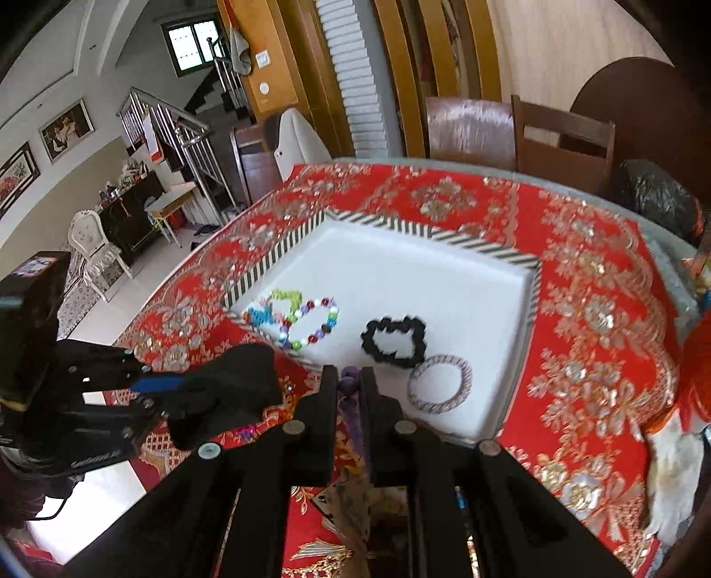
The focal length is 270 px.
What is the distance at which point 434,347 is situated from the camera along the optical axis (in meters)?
0.26

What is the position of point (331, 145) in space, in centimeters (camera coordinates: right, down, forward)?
(-5.7, -77.9, 117.0)

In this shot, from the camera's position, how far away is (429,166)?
1.803 ft

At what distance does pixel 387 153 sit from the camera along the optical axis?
111.8 centimetres

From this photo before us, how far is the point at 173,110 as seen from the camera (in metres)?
1.67

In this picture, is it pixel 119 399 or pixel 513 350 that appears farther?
pixel 119 399

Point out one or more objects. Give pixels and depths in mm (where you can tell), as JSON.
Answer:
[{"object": "multicolour bead bracelet", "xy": [311, 320]}, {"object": "black scrunchie", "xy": [393, 338], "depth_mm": 274}, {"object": "purple bracelet", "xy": [348, 387]}, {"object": "silver bangle", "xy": [440, 385]}]

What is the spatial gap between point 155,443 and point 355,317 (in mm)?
292

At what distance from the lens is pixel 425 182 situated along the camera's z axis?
20.06 inches

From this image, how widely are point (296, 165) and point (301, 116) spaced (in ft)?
1.30

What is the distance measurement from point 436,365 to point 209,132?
91.98 inches

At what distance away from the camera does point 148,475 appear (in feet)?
0.68

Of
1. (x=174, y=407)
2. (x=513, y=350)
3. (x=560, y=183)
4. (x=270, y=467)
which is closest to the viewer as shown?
(x=270, y=467)

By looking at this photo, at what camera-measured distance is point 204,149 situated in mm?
1858

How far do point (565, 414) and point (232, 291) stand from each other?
401 millimetres

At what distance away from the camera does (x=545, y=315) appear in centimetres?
24.6

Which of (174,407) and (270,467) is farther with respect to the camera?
(174,407)

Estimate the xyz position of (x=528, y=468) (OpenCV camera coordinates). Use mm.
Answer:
(152, 135, 155)
